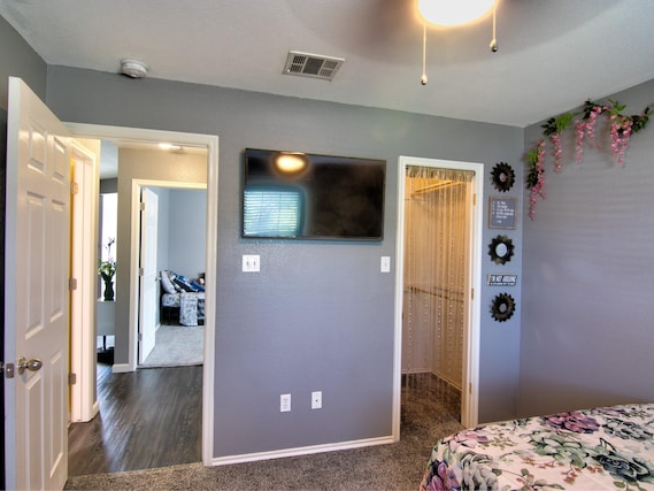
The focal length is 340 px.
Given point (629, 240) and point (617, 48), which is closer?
point (617, 48)

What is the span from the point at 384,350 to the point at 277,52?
199 cm

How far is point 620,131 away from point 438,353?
2260 mm

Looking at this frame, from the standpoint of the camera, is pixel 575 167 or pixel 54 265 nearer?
pixel 54 265

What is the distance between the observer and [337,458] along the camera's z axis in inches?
90.0

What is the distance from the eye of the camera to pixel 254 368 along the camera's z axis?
7.31 feet

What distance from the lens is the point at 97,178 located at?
2675 millimetres

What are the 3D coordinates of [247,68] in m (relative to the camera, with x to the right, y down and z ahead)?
(-0.44, -0.99, 1.91)

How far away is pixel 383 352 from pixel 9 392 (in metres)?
1.99

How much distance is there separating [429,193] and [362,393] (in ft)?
6.10

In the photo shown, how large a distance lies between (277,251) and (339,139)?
2.86 feet

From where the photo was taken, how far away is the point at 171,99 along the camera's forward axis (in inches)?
82.1

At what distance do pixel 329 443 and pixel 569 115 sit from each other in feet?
9.12

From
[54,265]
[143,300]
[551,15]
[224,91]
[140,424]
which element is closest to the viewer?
[551,15]

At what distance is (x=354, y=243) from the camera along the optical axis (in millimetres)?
2387

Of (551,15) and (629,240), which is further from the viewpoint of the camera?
(629,240)

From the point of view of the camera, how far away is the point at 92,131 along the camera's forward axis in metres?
1.99

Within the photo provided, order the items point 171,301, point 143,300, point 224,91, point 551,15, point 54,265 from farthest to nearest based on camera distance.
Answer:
point 171,301 > point 143,300 > point 224,91 > point 54,265 > point 551,15

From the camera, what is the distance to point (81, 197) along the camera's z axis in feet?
8.44

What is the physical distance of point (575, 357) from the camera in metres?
2.29

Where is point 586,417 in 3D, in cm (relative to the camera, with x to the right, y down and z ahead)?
(121, 80, 159)

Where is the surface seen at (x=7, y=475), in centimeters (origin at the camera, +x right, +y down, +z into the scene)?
(-122, 88, 130)

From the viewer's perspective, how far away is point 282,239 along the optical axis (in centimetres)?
226
